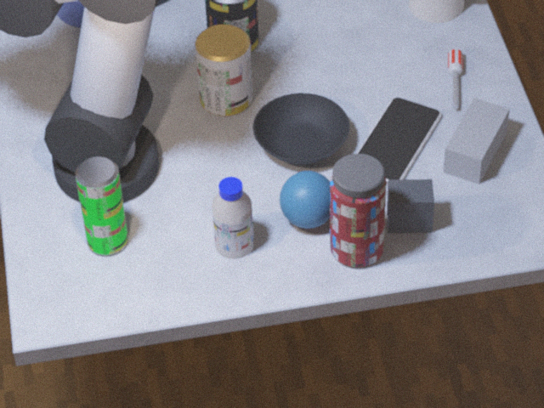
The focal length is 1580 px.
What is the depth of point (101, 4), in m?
1.823
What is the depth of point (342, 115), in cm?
214.4
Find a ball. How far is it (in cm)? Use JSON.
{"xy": [306, 199], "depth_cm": 199.4}
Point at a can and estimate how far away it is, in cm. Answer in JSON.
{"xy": [102, 205], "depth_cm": 195.0}
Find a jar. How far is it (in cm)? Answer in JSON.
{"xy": [357, 210], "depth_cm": 191.5}
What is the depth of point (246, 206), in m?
1.963
